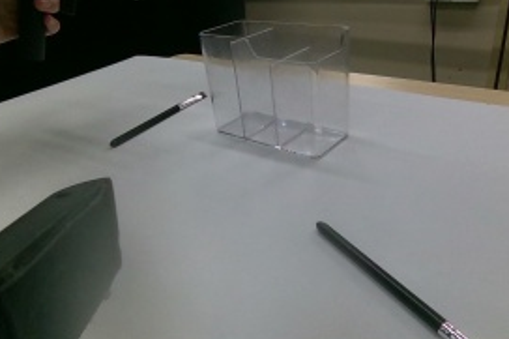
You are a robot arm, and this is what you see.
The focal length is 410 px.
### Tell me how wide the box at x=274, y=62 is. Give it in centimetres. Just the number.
13.2

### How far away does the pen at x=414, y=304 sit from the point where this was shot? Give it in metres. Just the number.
0.205

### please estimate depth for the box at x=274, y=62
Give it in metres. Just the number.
0.330

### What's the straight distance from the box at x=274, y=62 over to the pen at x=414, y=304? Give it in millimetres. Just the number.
210

